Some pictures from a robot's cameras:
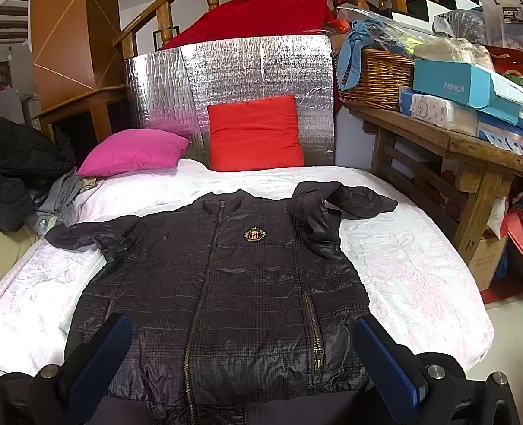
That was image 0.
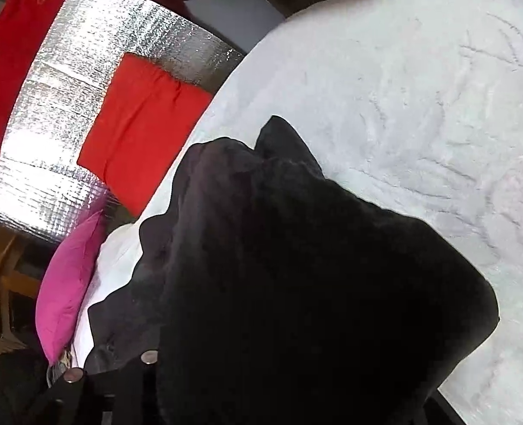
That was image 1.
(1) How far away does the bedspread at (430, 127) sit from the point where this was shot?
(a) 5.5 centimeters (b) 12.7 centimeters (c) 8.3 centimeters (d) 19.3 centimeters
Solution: b
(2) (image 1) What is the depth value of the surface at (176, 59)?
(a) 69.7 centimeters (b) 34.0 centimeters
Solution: a
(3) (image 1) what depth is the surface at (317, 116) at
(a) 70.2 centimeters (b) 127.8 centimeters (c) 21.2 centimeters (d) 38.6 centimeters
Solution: c
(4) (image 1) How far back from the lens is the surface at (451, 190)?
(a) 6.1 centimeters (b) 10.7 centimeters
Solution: b
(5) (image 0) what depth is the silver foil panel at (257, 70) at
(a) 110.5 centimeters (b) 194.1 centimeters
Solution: a
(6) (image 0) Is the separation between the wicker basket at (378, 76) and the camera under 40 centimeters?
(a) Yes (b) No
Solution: b
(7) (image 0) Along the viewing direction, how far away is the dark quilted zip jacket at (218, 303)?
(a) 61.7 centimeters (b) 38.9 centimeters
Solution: b
